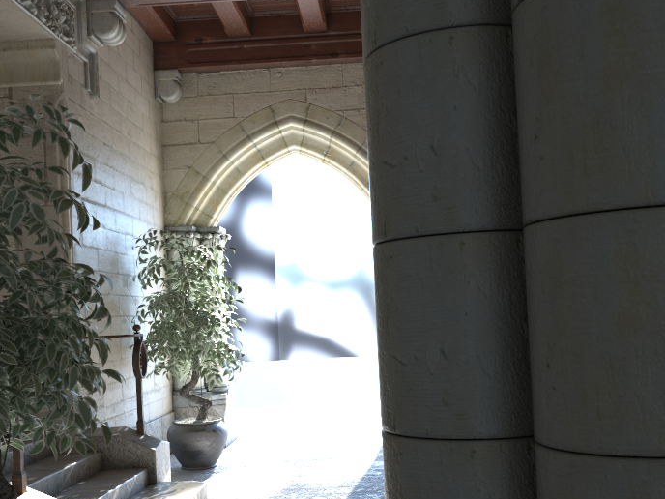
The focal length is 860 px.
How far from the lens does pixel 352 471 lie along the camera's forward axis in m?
5.28

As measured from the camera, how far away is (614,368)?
0.79 meters

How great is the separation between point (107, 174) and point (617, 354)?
196 inches

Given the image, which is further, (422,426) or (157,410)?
(157,410)

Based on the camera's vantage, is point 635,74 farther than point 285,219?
No

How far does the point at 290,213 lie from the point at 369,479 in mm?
4041

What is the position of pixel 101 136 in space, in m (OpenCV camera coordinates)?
(-1.42, -0.69, 5.36)

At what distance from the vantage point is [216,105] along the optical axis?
6814 millimetres

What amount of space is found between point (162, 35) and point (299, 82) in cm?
108

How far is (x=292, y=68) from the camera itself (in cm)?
680

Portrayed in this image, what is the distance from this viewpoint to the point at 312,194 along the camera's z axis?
860 centimetres

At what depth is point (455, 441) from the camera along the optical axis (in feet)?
3.10

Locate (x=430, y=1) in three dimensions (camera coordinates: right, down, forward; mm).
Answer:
(112, -281, 986)

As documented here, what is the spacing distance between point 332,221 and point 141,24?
2.94m

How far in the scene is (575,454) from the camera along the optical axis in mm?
820

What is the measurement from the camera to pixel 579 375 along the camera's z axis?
818 millimetres

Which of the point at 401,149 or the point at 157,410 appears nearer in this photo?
the point at 401,149

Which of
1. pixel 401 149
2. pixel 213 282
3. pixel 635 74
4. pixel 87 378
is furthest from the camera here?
pixel 213 282

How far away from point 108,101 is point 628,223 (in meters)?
5.14

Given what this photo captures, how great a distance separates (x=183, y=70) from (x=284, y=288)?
2.62 metres

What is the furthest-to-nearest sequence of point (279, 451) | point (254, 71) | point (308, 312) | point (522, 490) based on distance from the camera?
point (308, 312), point (254, 71), point (279, 451), point (522, 490)

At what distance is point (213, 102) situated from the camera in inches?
268

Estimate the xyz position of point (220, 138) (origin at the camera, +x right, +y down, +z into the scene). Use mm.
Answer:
(-873, -863, 6792)
